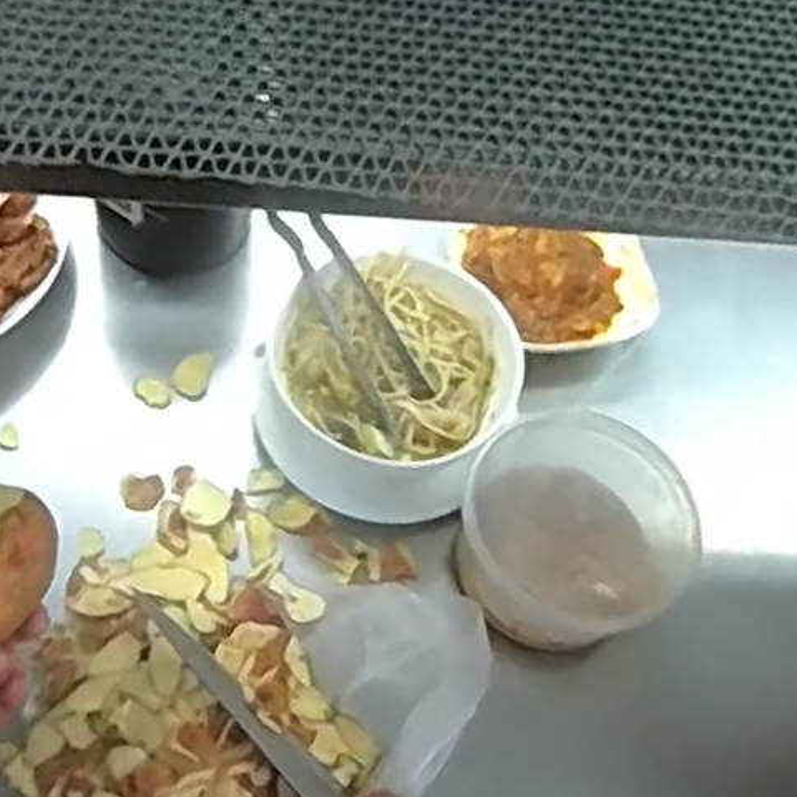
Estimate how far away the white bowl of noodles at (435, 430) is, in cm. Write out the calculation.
Edge pixels: (390, 252), (390, 527)
True span ≈ 19.3 cm
Span in the image = 527 - 252 = 275 px
Focal length ≈ 1070 px
Distance from the camera = focal length × true span / span in the image = 1070 × 19.3 / 275 = 75.1 cm
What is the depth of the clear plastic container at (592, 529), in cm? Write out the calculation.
Edge pixels: (456, 531), (700, 531)
True span ≈ 16.3 cm
Span in the image = 700 - 456 = 244 px
Distance from the camera = focal length × true span / span in the image = 1070 × 16.3 / 244 = 71.5 cm
